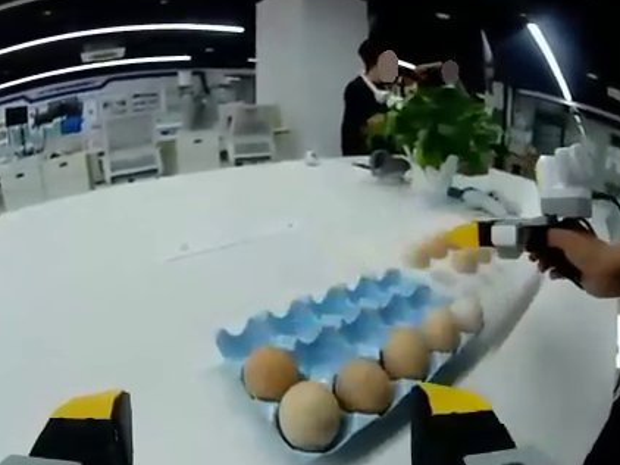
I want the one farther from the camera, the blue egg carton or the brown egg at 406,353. the blue egg carton
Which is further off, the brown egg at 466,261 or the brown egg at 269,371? the brown egg at 466,261
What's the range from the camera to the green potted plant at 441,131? around 659 mm
